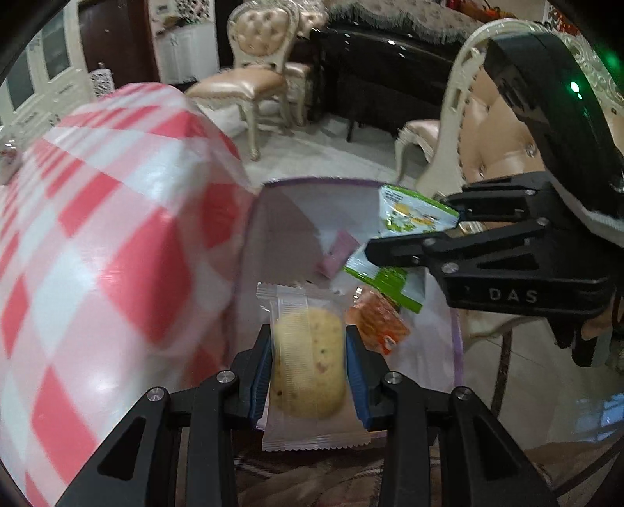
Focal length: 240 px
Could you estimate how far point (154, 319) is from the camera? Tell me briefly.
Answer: 0.088 m, roughly.
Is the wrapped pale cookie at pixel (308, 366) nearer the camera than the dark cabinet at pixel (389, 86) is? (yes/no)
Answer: Yes.
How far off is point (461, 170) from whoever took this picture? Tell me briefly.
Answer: The depth is 0.394 m.
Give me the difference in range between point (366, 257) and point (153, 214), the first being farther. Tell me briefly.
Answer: It's 0.029 m farther away.
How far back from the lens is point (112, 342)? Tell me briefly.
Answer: Point (112, 342) sits about 0.073 m away.
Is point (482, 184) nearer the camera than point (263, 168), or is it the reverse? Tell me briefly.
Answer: point (482, 184)
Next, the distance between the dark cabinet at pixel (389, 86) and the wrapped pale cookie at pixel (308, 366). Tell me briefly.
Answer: Looks like 1.699 m.
